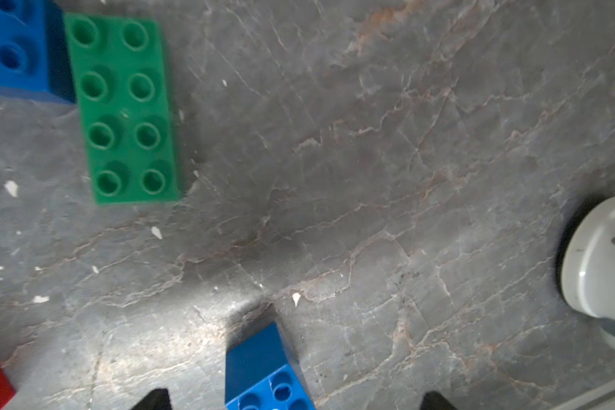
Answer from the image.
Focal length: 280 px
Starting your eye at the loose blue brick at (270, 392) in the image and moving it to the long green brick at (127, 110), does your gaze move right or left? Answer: left
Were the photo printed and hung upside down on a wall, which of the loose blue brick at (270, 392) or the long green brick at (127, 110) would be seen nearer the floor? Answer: the long green brick
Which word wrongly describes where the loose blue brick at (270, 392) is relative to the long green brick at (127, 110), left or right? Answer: left
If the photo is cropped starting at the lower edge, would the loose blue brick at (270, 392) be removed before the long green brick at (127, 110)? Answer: yes
